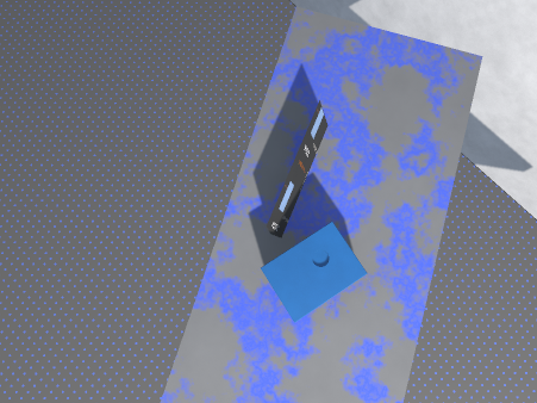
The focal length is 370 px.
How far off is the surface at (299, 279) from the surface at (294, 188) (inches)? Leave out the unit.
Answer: 4
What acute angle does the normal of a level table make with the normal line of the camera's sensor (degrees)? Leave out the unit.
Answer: 14
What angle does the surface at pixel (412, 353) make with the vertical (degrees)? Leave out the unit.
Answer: 89
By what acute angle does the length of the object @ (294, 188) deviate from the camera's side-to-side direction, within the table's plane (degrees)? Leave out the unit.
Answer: 67
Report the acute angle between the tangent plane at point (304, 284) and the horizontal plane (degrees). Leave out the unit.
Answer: 0
